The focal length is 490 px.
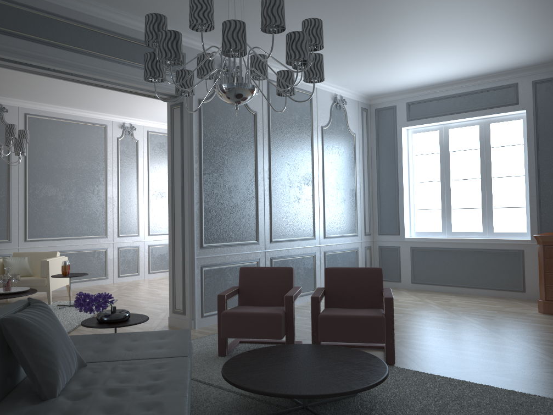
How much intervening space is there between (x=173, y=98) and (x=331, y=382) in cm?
320

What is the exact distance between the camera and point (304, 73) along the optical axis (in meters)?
2.69

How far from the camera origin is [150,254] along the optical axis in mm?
8493

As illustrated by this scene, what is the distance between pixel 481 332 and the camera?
4226 millimetres

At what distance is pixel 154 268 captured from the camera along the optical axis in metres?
8.56

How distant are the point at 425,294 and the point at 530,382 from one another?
3295 millimetres

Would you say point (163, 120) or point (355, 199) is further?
point (163, 120)

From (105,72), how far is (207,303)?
2.27 metres

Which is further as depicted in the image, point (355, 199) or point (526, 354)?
point (355, 199)

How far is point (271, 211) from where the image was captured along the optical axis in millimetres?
5418

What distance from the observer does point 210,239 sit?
474 centimetres

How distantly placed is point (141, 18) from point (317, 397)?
341cm

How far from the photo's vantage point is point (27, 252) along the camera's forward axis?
695cm

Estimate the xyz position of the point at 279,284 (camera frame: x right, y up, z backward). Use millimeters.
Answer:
(22, -614, -3901)

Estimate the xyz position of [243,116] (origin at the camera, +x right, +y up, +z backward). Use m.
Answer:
(-0.35, 0.96, -5.14)

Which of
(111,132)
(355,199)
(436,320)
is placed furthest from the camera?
(111,132)

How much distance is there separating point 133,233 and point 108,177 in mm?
1038

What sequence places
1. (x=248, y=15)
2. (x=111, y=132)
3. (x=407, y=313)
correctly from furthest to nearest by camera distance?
1. (x=111, y=132)
2. (x=407, y=313)
3. (x=248, y=15)

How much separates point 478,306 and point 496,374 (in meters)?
2.43

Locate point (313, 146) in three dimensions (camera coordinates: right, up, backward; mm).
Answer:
(467, 763, -6080)

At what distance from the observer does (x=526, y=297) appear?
19.0 ft

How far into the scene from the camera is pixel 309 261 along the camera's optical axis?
5953 millimetres

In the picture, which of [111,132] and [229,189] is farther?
[111,132]
